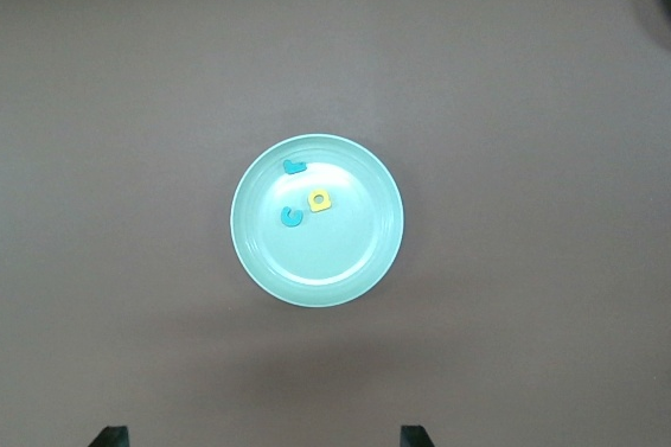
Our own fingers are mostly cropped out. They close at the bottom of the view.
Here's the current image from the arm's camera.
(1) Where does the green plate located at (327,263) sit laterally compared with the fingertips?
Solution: right 1.9 inches
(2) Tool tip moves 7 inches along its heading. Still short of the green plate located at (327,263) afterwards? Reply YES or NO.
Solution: YES
